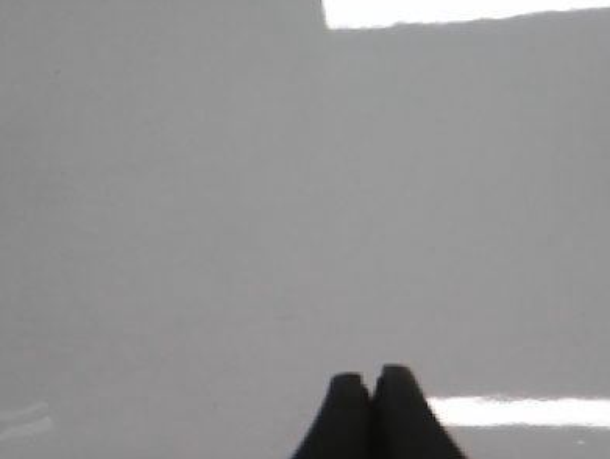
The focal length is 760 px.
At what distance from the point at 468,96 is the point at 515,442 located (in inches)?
5.07

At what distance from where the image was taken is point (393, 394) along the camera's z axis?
0.340ft

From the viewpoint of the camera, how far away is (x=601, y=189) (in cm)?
27.2

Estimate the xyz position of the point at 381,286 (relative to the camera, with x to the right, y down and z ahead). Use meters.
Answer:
(0.028, 0.021, 0.283)

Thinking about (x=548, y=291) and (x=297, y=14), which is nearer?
(x=548, y=291)

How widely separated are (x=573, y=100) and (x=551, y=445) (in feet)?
0.41

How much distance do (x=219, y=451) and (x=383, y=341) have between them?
2.83 inches

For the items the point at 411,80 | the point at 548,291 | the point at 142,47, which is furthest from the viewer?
the point at 142,47

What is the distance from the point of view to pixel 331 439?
3.63 inches

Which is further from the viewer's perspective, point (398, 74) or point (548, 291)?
point (398, 74)

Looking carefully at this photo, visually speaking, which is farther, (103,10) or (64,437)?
(103,10)

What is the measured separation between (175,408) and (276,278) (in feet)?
0.20

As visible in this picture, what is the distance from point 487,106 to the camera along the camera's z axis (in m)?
0.29

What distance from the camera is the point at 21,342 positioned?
0.31m

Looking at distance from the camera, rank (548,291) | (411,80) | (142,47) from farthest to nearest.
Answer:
(142,47) → (411,80) → (548,291)

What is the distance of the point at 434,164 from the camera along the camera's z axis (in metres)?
0.29

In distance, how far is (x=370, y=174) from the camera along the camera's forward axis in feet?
0.96

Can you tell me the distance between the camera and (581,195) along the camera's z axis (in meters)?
0.27

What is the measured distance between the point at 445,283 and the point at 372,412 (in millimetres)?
183

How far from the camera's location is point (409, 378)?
4.37 inches

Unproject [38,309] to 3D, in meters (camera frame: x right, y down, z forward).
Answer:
(-0.103, 0.031, 0.313)

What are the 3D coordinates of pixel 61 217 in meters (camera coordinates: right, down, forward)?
(-0.097, -0.005, 0.318)
